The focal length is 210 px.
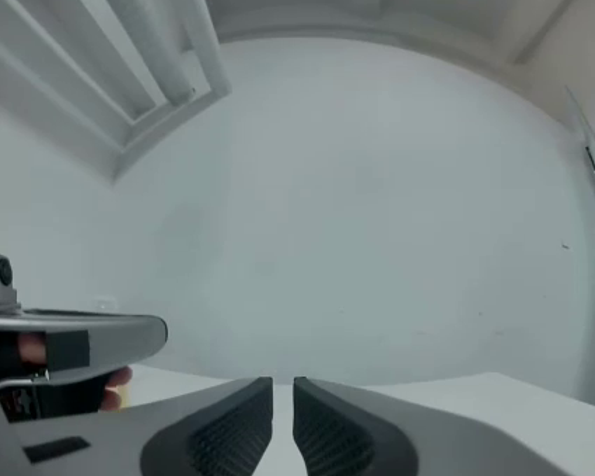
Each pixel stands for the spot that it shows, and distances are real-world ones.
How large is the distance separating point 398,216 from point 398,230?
0.051 meters

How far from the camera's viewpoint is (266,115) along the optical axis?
84.8cm

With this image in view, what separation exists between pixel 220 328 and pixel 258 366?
17.4cm

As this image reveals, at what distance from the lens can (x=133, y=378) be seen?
0.340 m

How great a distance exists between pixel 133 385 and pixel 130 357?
42.1cm

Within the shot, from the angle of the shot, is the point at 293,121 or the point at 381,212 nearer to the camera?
the point at 381,212

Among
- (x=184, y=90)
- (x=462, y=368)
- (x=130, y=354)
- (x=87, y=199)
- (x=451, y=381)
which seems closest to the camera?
(x=130, y=354)

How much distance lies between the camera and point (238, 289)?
649 mm

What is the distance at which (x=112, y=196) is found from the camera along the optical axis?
2.530ft

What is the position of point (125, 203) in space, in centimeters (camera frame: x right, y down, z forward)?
(-73.0, -17.6, 75.6)

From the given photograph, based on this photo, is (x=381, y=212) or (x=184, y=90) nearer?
(x=381, y=212)

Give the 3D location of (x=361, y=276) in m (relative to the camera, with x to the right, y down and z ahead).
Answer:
(0.207, 0.119, 0.657)

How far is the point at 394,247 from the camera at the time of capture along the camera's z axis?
0.683 metres

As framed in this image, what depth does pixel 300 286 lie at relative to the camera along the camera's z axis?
2.132 feet

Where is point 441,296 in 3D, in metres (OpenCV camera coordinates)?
(0.495, 0.180, 0.634)

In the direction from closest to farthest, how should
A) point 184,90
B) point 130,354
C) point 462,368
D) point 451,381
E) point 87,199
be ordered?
point 130,354 → point 451,381 → point 462,368 → point 87,199 → point 184,90

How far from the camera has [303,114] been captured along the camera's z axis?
84.5 centimetres

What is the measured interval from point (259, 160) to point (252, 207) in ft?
0.644

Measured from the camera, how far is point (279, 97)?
879mm

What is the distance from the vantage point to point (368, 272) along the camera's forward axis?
66.0cm

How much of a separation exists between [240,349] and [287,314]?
19.3 centimetres

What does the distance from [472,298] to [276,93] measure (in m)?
1.140
